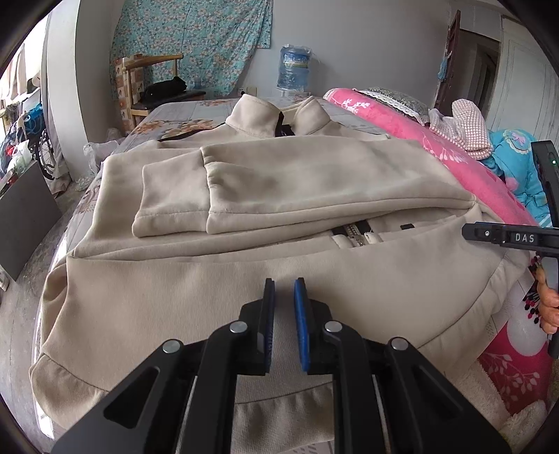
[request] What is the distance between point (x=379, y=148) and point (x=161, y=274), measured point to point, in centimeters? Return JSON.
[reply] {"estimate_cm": 33.5}
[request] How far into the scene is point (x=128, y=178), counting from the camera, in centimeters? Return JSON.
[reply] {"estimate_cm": 18.6}
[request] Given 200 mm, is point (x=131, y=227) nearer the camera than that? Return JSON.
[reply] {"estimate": true}
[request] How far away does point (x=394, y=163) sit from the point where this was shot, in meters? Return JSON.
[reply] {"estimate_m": 0.266}
